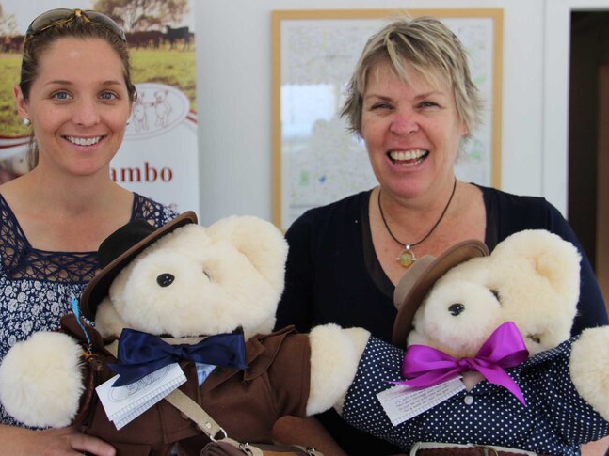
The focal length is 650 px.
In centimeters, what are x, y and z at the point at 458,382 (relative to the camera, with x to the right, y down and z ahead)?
(23, 23, 96)

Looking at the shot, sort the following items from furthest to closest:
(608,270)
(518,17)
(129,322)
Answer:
(608,270) → (518,17) → (129,322)

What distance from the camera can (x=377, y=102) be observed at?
1.29 meters

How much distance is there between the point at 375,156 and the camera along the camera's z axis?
4.28 feet

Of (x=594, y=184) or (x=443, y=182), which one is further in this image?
(x=594, y=184)

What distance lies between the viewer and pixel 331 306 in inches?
52.3

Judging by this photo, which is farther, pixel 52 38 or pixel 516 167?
pixel 516 167

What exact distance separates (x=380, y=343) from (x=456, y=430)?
17cm

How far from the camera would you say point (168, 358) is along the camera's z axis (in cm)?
89

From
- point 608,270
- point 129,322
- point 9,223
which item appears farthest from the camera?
point 608,270

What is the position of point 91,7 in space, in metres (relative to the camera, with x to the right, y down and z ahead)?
(-0.76, -0.79, 2.28)

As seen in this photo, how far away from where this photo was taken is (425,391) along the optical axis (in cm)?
97

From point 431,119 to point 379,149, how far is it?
0.11m

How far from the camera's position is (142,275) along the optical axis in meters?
0.90

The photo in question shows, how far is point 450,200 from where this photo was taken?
1.38 meters

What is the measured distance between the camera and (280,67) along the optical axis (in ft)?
8.32

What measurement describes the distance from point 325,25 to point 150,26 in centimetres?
68

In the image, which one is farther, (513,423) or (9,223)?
(9,223)

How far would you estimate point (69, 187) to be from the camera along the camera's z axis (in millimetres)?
1207

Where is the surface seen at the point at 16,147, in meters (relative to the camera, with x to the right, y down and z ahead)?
(-1.06, -0.30, 2.33)

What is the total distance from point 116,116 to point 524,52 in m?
1.89

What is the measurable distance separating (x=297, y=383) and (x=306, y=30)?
1861mm

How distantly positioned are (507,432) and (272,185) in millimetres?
1770
